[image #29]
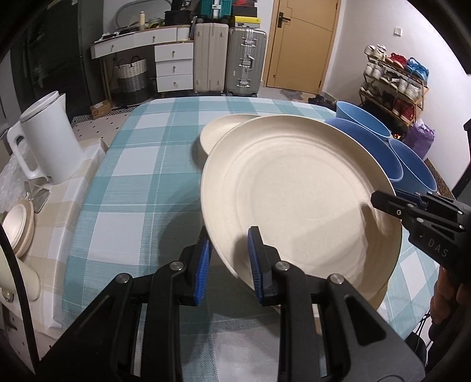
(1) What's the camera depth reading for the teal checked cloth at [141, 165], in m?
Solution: 0.311
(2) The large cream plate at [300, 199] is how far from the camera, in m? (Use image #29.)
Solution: 0.173
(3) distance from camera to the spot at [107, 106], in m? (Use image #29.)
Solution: 1.533
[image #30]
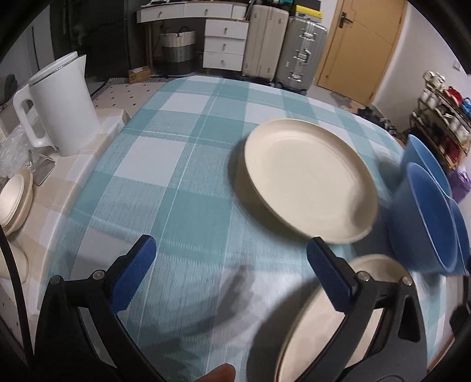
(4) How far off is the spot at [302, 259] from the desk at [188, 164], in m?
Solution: 0.187
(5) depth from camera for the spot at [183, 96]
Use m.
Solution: 0.353
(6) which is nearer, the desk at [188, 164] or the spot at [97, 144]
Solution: desk at [188, 164]
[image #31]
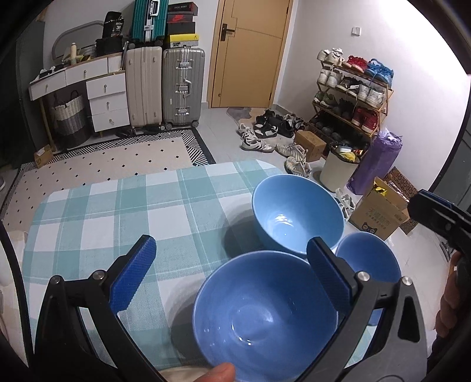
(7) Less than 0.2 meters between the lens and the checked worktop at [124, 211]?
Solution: no
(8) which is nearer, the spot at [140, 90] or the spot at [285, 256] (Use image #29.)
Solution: spot at [285, 256]
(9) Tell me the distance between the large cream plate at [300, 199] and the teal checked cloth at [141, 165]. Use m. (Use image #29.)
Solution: 0.282
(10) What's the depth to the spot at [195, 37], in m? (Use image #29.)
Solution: 1.302
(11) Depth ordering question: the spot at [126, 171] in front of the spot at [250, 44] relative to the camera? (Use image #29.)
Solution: yes
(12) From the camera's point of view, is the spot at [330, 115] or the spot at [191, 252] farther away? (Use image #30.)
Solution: spot at [330, 115]
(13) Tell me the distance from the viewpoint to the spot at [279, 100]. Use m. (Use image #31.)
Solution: 2.818
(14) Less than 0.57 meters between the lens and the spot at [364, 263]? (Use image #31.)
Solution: yes
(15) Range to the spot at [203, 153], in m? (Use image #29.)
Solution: 0.319
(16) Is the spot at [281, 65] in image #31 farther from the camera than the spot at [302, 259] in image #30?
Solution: yes
